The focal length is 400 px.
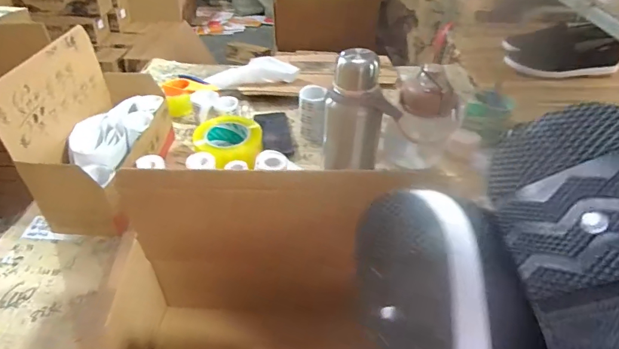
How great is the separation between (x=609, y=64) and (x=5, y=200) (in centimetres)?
185.4

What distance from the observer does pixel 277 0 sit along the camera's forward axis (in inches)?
84.55

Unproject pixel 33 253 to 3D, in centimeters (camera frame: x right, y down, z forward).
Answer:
(-45.5, 13.0, 59.8)

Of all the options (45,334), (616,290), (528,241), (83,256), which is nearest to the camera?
(616,290)

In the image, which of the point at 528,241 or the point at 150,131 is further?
the point at 150,131

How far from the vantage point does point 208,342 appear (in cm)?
48.4

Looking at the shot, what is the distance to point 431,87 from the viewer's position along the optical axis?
2.321 feet

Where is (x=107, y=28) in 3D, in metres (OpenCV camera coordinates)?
(-0.844, -0.608, 1.529)

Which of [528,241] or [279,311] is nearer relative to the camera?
[528,241]

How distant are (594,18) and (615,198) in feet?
2.008

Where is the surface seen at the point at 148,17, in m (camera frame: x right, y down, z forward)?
(-0.761, -0.738, 1.746)

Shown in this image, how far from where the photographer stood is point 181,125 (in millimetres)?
905

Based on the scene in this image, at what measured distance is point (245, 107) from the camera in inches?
38.67

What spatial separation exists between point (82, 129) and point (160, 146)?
0.152 m

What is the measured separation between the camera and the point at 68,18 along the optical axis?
1357 millimetres

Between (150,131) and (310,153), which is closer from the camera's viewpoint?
(150,131)

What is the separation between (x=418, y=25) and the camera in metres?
2.508

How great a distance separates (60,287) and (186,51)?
1.273m

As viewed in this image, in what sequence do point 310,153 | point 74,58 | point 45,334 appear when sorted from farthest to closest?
point 310,153 > point 74,58 > point 45,334

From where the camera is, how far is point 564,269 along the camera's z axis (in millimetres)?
184

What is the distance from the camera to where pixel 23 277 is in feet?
1.856

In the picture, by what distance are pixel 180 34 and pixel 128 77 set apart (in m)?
0.881

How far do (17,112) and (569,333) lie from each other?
0.667 metres
